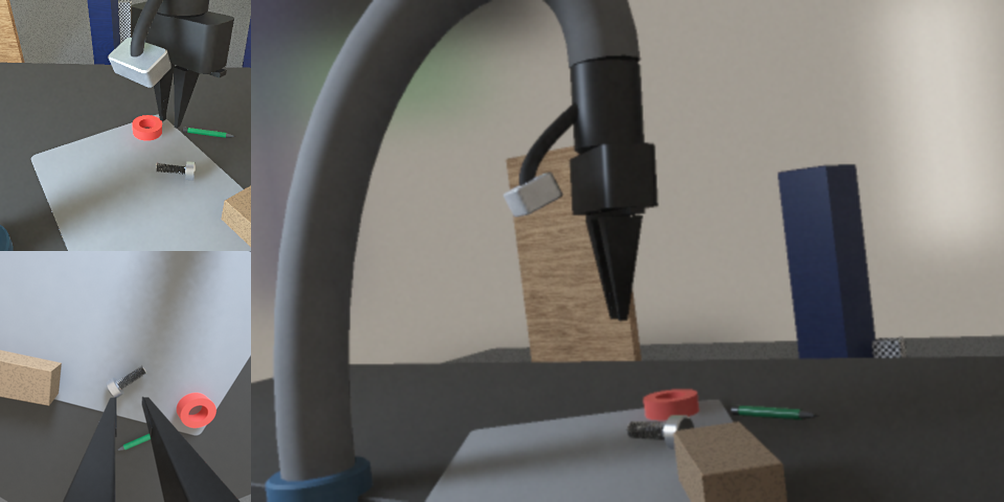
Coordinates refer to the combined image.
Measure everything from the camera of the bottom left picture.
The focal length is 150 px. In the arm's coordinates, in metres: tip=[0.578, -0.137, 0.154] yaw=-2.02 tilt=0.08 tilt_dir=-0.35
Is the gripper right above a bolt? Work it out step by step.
Bolt: pixel (124, 382)
Spot straight below the gripper: (123, 360)
Offset right in the picture ~ 0.000 m
Offset up in the picture ~ -0.029 m
Picture right, in the arm's axes = (cos(yaw), sin(yaw)) = (cos(-2.02), sin(-2.02)) = (-0.434, -0.901)
Picture up, in the arm's axes = (-sin(yaw), cos(yaw)) = (0.901, -0.434)
Move = offset right * picture right + offset up * picture up = 0.000 * (-0.434, -0.901) + (-0.029) * (0.901, -0.434) = (-0.026, 0.013) m
Target = tip + move = (0.578, -0.137) + (-0.026, 0.013) = (0.552, -0.124) m
Distance to move = sqrt((-0.026)**2 + 0.013**2) = 0.029 m
Lined up (within 0.02 m)? 0.029 >= 0.02, so no
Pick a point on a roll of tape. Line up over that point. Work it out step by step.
Roll of tape: pixel (199, 416)
Spot straight below the gripper: (123, 360)
Offset right in the picture ~ 0.132 m
Offset up in the picture ~ -0.099 m
Picture right, in the arm's axes = (cos(yaw), sin(yaw)) = (cos(-2.02), sin(-2.02)) = (-0.434, -0.901)
Picture up, in the arm's axes = (-sin(yaw), cos(yaw)) = (0.901, -0.434)
Move = offset right * picture right + offset up * picture up = 0.132 * (-0.434, -0.901) + (-0.099) * (0.901, -0.434) = (-0.146, -0.076) m
Target = tip + move = (0.578, -0.137) + (-0.146, -0.076) = (0.432, -0.213) m
Distance to move = sqrt((-0.146)**2 + (-0.076)**2) = 0.165 m
Lined up already (within 0.02 m)? 0.165 >= 0.02, so no
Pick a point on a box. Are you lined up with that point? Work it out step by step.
Box: pixel (7, 374)
Spot straight below the gripper: (123, 360)
Offset right in the picture ~ -0.154 m
Offset up in the picture ~ -0.008 m
Picture right, in the arm's axes = (cos(yaw), sin(yaw)) = (cos(-2.02), sin(-2.02)) = (-0.434, -0.901)
Picture up, in the arm's axes = (-sin(yaw), cos(yaw)) = (0.901, -0.434)
Move = offset right * picture right + offset up * picture up = -0.154 * (-0.434, -0.901) + (-0.008) * (0.901, -0.434) = (0.060, 0.142) m
Target = tip + move = (0.578, -0.137) + (0.060, 0.142) = (0.638, 0.005) m
Distance to move = sqrt(0.060**2 + 0.142**2) = 0.154 m
Lined up (within 0.02 m)? 0.154 >= 0.02, so no
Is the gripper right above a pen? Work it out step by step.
Pen: pixel (135, 442)
Spot straight below the gripper: (123, 360)
Offset right in the picture ~ 0.023 m
Offset up in the picture ~ -0.158 m
Picture right, in the arm's axes = (cos(yaw), sin(yaw)) = (cos(-2.02), sin(-2.02)) = (-0.434, -0.901)
Picture up, in the arm's axes = (-sin(yaw), cos(yaw)) = (0.901, -0.434)
Move = offset right * picture right + offset up * picture up = 0.023 * (-0.434, -0.901) + (-0.158) * (0.901, -0.434) = (-0.152, 0.048) m
Target = tip + move = (0.578, -0.137) + (-0.152, 0.048) = (0.426, -0.089) m
Distance to move = sqrt((-0.152)**2 + 0.048**2) = 0.159 m
Lined up (within 0.02 m)? 0.159 >= 0.02, so no
